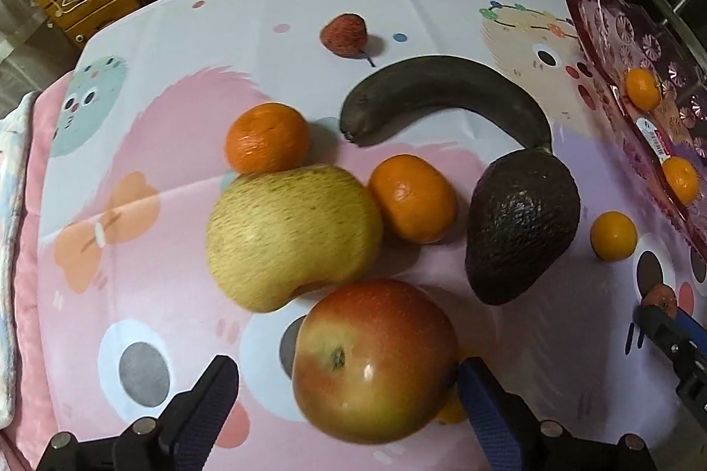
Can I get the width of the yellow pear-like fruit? Around 0.046 metres, I'd say.
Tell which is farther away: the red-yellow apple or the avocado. The avocado is the farther one.
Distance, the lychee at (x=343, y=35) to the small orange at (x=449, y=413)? Straight line: 0.222 metres.
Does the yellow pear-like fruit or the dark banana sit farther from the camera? Looks like the dark banana.
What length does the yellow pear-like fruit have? I'd put the yellow pear-like fruit at 0.069 metres.
